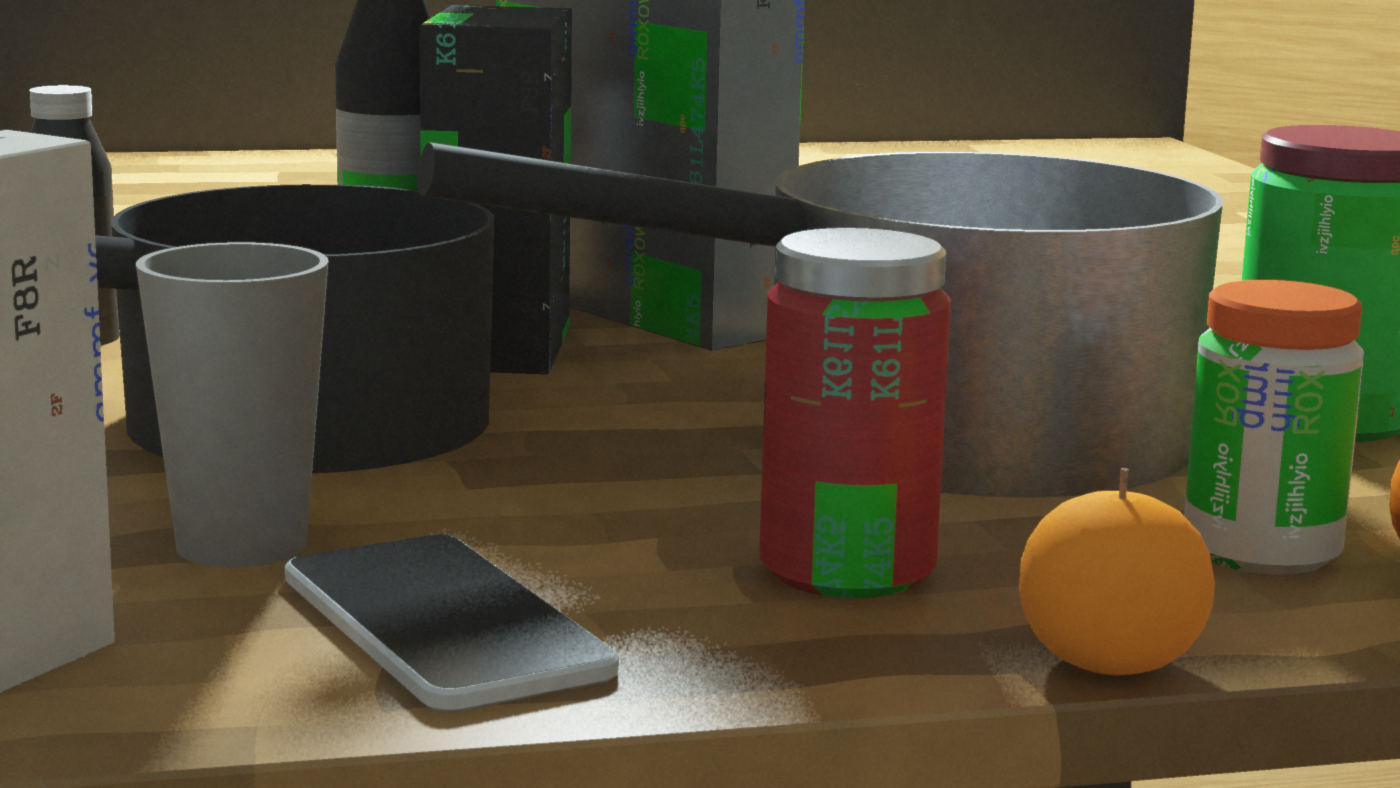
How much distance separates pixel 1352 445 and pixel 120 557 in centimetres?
47.2

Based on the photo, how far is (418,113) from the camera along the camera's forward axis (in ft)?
3.909

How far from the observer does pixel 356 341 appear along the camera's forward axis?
95.4 cm

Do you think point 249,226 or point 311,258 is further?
point 249,226

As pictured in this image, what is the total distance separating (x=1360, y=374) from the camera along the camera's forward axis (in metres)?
0.860

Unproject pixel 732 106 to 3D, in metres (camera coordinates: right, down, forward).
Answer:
(0.017, -0.147, 1.157)

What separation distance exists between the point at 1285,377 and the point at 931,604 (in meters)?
0.158

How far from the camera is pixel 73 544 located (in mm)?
749

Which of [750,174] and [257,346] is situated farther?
[750,174]

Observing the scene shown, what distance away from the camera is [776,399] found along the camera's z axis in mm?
826

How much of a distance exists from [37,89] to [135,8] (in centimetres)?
59.4

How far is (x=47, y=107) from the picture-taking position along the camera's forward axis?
44.65 inches

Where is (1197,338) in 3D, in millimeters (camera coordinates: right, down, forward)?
(217, -24, 986)

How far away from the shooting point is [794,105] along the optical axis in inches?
46.69

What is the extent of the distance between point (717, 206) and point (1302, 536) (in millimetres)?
277

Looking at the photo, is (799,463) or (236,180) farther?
(236,180)

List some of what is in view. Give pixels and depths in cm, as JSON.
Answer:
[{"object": "pot", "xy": [1026, 305], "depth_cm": 93.1}, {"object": "cup", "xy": [236, 393], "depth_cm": 82.6}]

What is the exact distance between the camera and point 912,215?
111.5 centimetres
